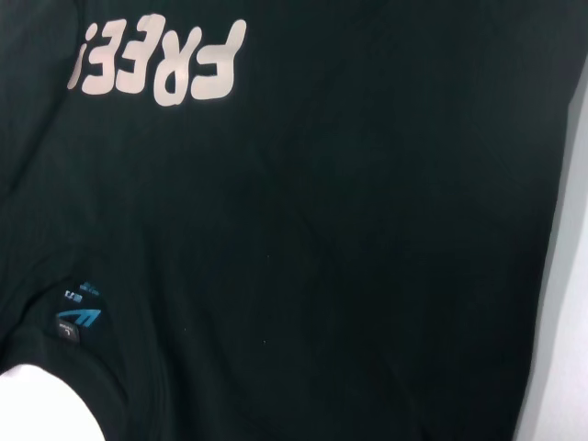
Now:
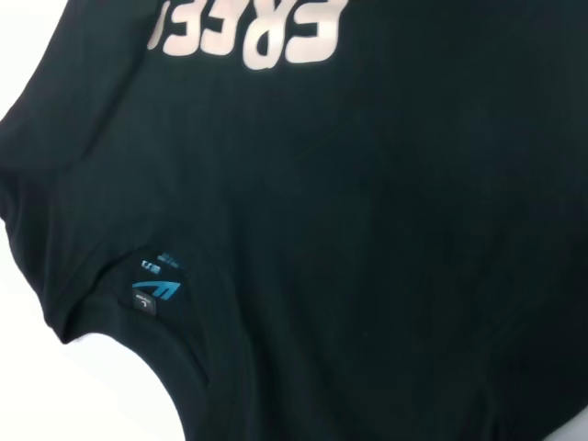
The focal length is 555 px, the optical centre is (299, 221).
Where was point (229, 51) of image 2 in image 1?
[141, 90]
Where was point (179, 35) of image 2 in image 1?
[96, 75]
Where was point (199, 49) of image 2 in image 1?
[115, 88]
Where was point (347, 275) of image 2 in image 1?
[249, 290]
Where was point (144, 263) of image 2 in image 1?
[67, 293]
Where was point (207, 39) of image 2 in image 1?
[121, 78]
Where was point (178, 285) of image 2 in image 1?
[99, 312]
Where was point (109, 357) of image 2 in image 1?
[38, 387]
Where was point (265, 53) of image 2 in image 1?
[172, 91]
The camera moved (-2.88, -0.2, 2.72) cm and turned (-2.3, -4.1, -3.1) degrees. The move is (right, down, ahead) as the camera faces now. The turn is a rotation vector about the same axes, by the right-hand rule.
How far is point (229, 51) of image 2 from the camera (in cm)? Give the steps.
Match in image 1: (141, 90)
Lens distortion: small
Corrected for the turn = (141, 90) rotated by (2.3, 4.1, 3.1) degrees = (190, 61)
Shift in x = 190 - 229 = -39 px
Pixels from centre = 190 - 299 = -109 px
Depth = (focal length · move right - pixels from centre · move ahead) / shift = (555 · (-2.88) - (-109) · 2.72) / (-39) = (-1598.4 - (-296.48)) / (-39) = -1301.92 / (-39) = 33.4 cm
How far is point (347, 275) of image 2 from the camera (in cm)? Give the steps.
Match in image 1: (249, 290)
Lens distortion: small
Corrected for the turn = (249, 290) rotated by (2.3, 4.1, 3.1) degrees = (286, 266)
Shift in x = 286 - 347 = -61 px
Pixels from centre = 286 - 299 = -13 px
Depth = (focal length · move right - pixels from centre · move ahead) / shift = (555 · (-2.88) - (-13) · 2.72) / (-61) = (-1598.4 - (-35.36)) / (-61) = -1563.04 / (-61) = 25.6 cm
